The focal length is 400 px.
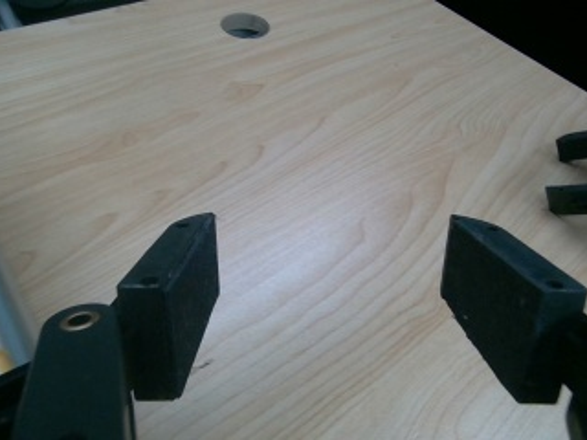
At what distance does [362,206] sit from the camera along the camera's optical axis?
284mm

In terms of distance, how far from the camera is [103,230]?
0.811 feet

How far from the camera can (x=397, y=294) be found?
0.810 ft

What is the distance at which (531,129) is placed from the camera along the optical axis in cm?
36.5

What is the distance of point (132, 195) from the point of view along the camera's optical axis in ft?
0.870

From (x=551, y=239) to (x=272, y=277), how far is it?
0.684 ft

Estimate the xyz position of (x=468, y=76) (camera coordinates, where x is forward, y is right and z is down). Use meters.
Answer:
(0.405, 0.179, -0.147)

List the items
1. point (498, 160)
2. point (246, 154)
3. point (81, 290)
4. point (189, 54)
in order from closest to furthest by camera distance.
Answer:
point (81, 290) < point (246, 154) < point (498, 160) < point (189, 54)

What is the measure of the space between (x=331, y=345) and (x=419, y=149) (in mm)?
186

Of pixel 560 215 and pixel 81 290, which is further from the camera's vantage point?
pixel 560 215

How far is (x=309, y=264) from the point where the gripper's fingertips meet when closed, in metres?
0.139

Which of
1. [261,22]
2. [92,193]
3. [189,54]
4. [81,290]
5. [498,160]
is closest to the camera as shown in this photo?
[81,290]

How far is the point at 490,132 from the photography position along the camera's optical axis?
0.354 metres

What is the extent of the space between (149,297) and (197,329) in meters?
0.019

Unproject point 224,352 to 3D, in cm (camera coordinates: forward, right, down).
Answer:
(21.3, -3.7, 7.1)

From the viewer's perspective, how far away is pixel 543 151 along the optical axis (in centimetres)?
35.0

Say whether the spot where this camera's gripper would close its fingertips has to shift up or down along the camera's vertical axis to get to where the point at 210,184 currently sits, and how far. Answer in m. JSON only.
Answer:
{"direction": "up", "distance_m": 0.033}

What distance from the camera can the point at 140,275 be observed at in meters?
0.072

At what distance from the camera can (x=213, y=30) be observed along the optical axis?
1.284ft

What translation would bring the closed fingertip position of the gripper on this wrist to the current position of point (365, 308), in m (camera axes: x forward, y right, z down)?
(0.125, 0.034, 0.046)

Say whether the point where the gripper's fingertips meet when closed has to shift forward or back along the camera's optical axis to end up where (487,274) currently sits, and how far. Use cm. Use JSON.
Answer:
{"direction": "back", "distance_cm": 3.1}

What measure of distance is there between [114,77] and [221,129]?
0.106 m

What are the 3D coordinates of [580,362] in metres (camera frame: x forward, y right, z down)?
(0.066, 0.048, 0.024)

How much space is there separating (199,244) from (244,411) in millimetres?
143

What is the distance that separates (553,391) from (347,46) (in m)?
0.393

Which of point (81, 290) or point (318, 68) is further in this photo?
point (318, 68)

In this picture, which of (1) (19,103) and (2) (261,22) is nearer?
(1) (19,103)
